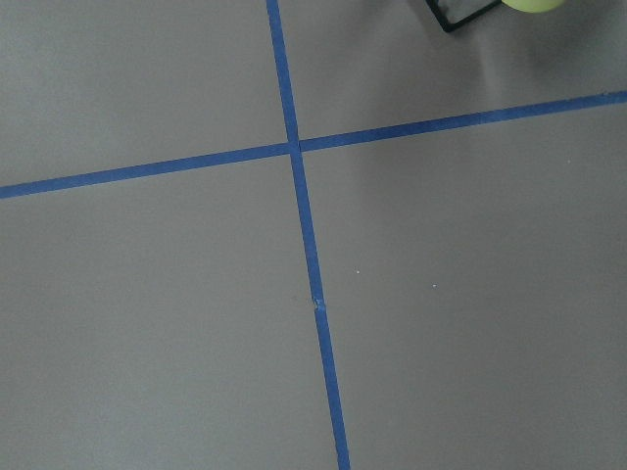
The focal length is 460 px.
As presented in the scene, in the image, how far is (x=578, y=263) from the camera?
38.9 cm

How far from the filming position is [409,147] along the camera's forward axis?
0.387m

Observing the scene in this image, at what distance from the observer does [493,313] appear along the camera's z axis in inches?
15.35

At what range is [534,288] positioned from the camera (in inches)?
15.34

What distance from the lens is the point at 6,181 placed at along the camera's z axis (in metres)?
0.387

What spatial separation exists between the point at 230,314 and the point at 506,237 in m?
0.245

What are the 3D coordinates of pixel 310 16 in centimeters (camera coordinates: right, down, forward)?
(-0.3, -18.7, 38.5)

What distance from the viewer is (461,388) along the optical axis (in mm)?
391

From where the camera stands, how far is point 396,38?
0.385 metres

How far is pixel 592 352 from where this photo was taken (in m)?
0.391

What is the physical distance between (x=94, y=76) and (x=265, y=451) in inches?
13.86

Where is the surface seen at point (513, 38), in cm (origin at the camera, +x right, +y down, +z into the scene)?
(16.9, -16.9, 38.5)

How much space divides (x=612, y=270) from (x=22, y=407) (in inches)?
20.52

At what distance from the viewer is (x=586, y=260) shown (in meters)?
0.389

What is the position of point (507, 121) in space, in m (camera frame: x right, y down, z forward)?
(0.165, -0.098, 0.387)

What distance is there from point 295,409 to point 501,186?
25.9 centimetres

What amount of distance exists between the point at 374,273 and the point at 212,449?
206 millimetres

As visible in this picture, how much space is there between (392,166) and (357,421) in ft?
0.723
